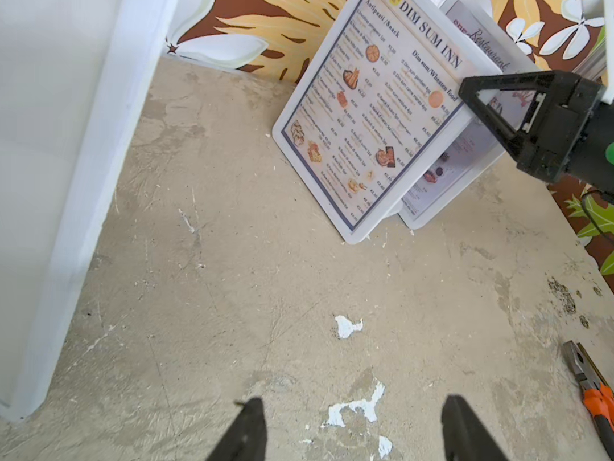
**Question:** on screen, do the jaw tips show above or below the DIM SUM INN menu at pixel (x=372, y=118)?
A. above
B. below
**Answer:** B. below

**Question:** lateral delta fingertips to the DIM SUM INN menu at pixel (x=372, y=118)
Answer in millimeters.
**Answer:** right 12 mm

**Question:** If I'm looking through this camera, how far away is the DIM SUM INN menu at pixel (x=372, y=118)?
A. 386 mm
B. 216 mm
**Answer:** A. 386 mm

